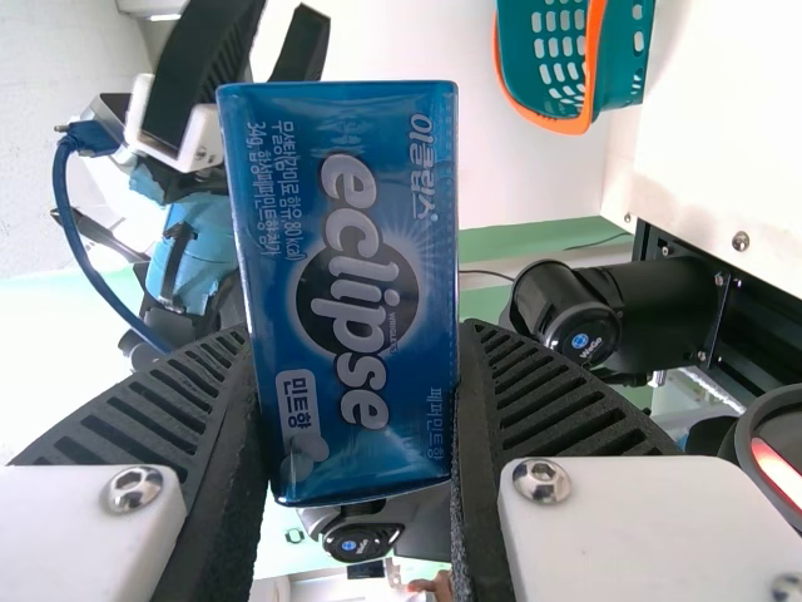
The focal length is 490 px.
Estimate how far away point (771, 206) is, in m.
0.337
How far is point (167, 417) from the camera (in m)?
0.081
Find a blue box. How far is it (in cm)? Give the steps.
Pixel: (343, 168)
Edge pixels: (336, 84), (341, 502)
Apparent size = sqrt((341 - 336)^2 + (502 - 84)^2) = 418 px
True size: about 7.2 cm
Depth = focal length * true size / apparent size = 490 * 7.2 / 418 = 8.4 cm
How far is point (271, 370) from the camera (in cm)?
8.4
